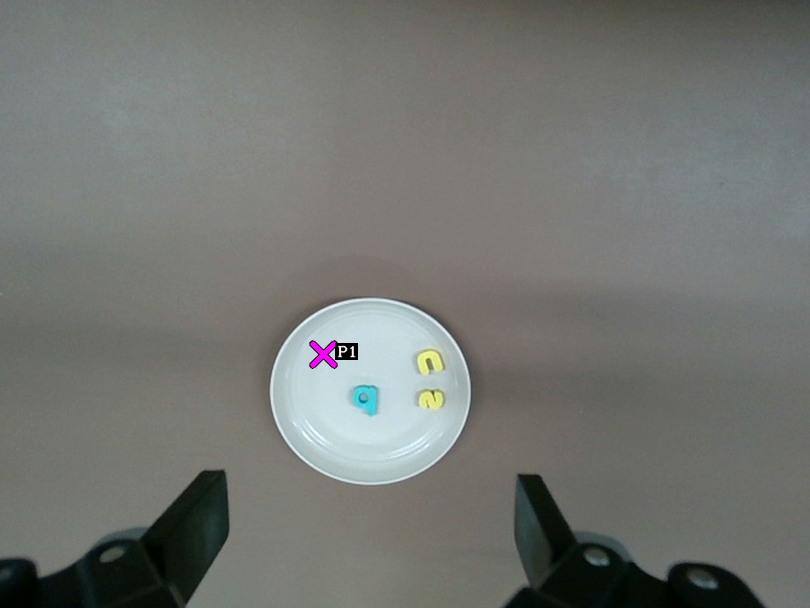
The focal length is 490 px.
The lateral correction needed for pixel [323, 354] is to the left.
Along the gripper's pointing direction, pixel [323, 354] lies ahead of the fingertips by 33 centimeters.
